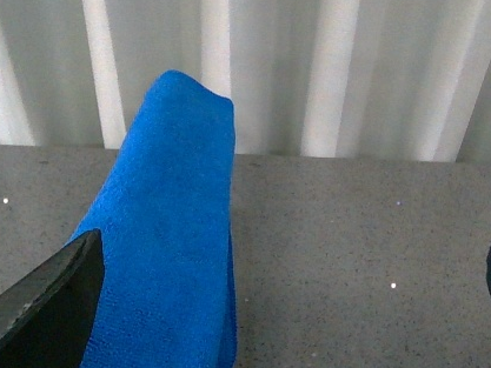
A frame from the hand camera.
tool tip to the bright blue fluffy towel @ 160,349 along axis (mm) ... 88
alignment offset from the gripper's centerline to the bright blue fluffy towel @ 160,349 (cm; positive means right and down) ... [-5.6, 14.9]
